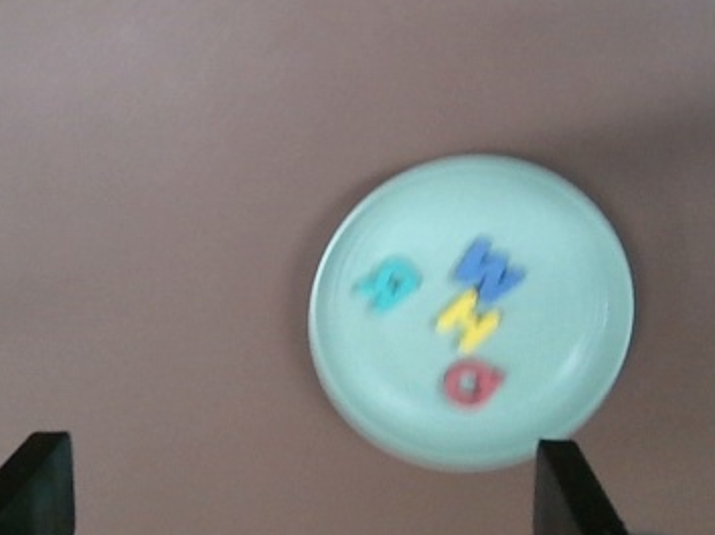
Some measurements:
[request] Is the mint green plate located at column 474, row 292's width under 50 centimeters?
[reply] Yep.
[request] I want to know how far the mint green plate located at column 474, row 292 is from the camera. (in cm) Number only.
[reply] 50.2
